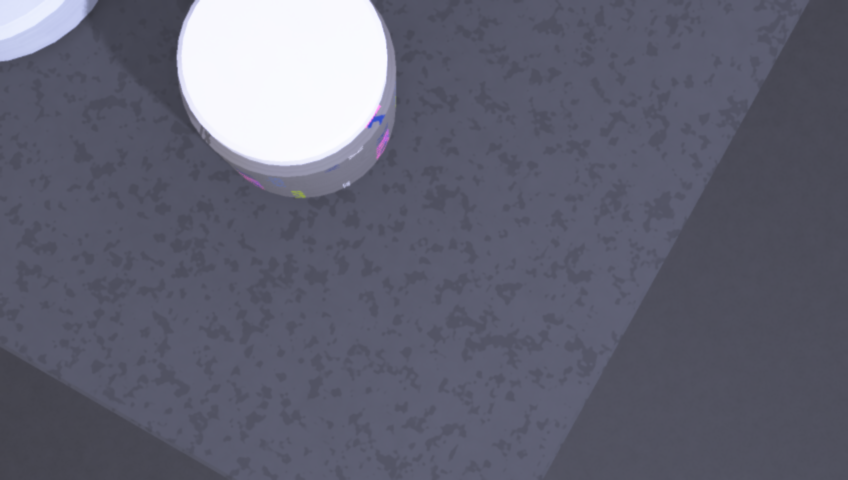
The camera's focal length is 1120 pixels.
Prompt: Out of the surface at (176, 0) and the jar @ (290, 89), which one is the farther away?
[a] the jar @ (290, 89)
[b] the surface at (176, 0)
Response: [b] the surface at (176, 0)

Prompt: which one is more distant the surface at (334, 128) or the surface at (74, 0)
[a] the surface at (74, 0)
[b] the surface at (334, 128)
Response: [a] the surface at (74, 0)

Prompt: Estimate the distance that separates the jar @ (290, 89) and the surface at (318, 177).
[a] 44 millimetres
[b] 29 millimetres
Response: [a] 44 millimetres

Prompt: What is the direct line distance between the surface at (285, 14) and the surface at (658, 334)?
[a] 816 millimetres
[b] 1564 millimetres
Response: [a] 816 millimetres

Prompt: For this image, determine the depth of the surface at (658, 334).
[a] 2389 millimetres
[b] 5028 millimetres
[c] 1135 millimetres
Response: [c] 1135 millimetres

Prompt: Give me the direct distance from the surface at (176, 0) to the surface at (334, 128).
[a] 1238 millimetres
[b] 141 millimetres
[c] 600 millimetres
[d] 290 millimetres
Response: [b] 141 millimetres

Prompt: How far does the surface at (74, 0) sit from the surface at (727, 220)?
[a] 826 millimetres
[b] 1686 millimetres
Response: [a] 826 millimetres

